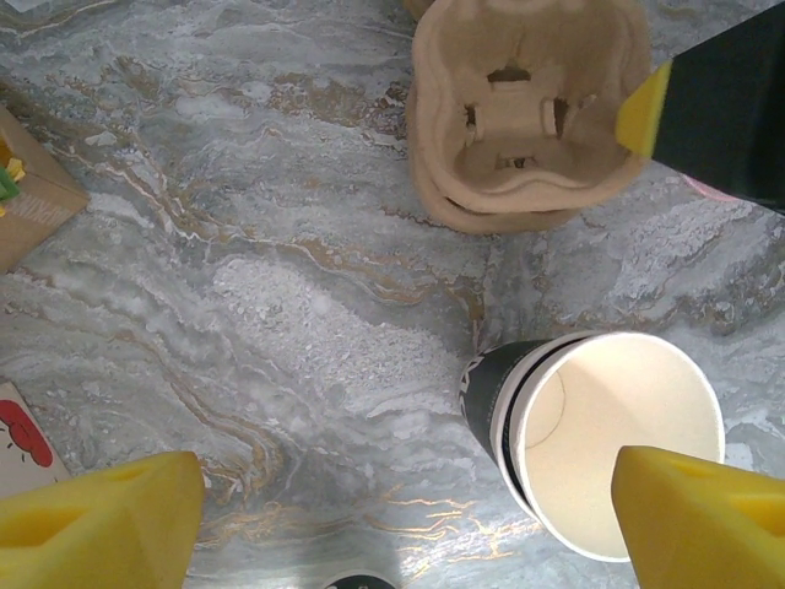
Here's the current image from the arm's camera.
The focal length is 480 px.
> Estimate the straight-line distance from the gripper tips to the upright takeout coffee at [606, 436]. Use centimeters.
19.4
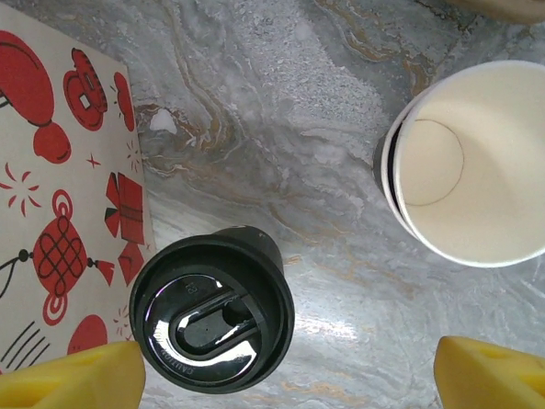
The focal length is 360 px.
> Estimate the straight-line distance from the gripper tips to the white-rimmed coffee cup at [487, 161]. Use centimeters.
19.6
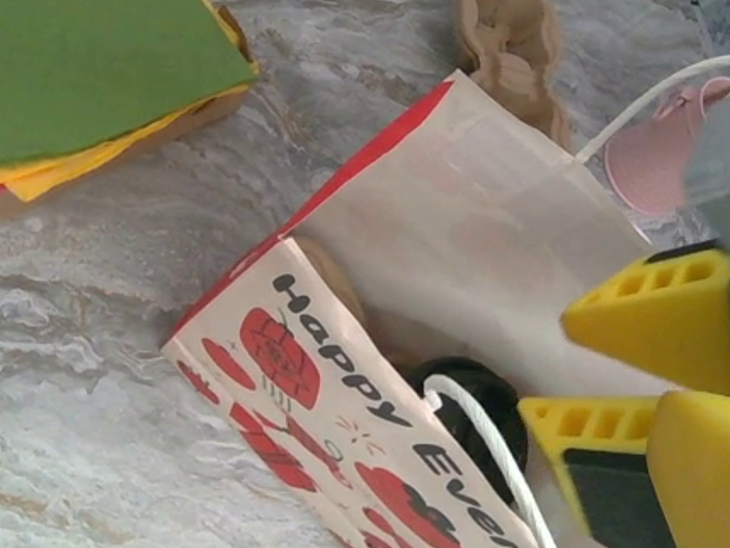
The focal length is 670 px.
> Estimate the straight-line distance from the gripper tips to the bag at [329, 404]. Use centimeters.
17.8
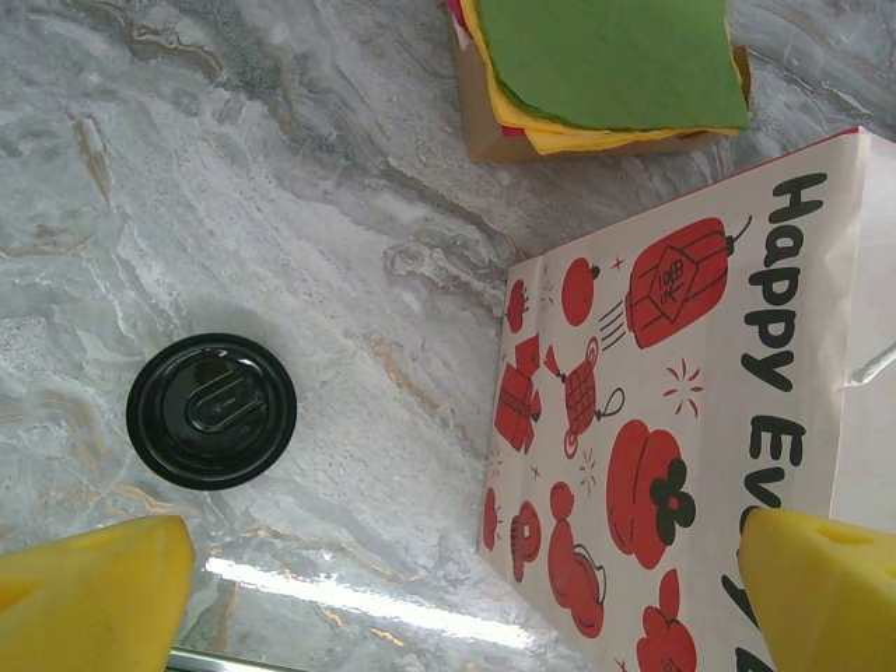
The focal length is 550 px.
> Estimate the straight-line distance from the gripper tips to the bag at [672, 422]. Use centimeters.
13.8
